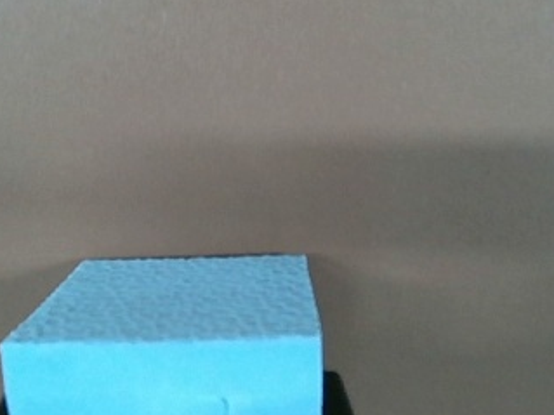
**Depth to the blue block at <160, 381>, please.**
12.5 centimetres.

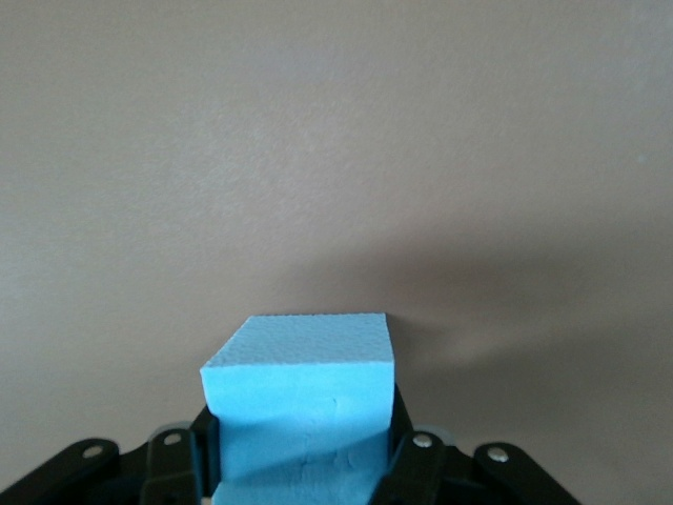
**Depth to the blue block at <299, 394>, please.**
12.5 centimetres.

